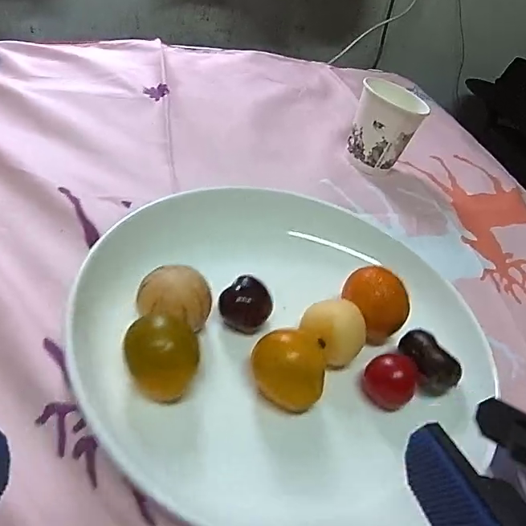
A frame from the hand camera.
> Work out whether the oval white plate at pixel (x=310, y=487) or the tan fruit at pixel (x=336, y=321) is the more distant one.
the tan fruit
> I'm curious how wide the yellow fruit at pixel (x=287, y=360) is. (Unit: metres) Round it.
0.04 metres
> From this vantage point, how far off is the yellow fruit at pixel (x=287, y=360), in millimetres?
244 millimetres
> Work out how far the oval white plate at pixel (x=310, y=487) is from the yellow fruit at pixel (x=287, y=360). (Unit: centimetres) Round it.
7 centimetres
